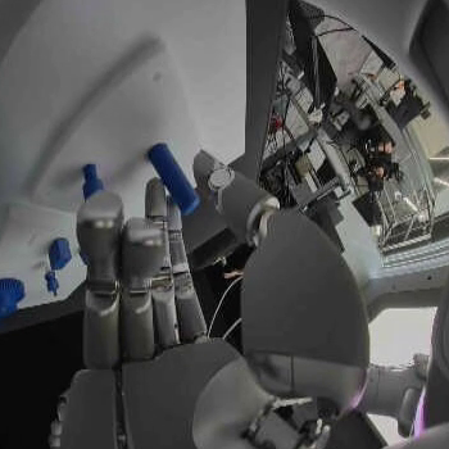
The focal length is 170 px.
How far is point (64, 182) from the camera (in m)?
0.091
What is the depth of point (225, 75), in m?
0.100
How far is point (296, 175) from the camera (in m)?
1.200
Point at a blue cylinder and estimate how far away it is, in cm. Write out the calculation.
Location: (182, 193)
Edges: (153, 147), (193, 210)
Span in pixels = √((193 − 153)² + (210 − 147)²) = 75 px
Physical span ≈ 4.9 cm
Depth = focal length × physical span ÷ span in pixels = 170 × 4.9 ÷ 75 = 11.1 cm
